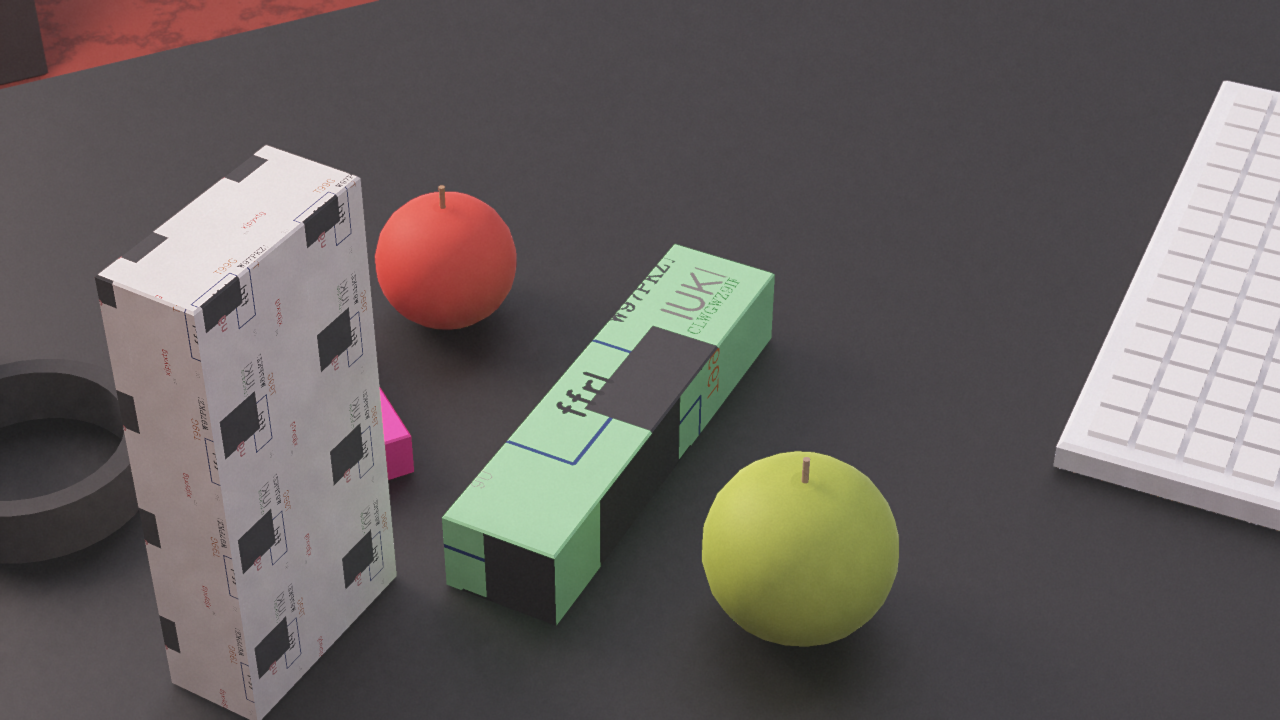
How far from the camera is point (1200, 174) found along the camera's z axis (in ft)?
3.25

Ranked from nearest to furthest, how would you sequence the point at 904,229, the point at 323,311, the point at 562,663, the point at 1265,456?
the point at 323,311 → the point at 562,663 → the point at 1265,456 → the point at 904,229

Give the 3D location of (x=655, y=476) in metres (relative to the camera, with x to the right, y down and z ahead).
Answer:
(0.006, 0.045, 0.833)

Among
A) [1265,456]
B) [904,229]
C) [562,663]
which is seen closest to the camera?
[562,663]

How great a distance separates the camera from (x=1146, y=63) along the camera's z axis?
3.593ft

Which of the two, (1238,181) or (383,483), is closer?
(383,483)

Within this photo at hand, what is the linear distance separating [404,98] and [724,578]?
0.40 meters

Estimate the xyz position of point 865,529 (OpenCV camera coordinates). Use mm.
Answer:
(78, 59, 743)

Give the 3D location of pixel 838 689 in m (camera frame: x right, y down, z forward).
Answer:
(0.070, 0.117, 0.760)

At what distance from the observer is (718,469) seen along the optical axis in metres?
0.85

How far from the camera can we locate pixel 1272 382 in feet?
2.85

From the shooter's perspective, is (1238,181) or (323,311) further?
(1238,181)

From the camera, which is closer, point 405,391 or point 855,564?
point 855,564

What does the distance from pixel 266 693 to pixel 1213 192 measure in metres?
0.49

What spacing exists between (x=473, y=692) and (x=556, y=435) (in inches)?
4.23

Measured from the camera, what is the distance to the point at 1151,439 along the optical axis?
84.1 cm

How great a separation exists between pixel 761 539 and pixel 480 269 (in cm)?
20.9

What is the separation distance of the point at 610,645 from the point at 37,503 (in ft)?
0.72

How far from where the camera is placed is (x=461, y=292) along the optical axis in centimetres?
88.8

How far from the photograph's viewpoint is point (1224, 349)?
890 mm

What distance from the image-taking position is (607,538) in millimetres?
804

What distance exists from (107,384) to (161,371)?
0.20 metres

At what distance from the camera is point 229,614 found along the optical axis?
71.5cm
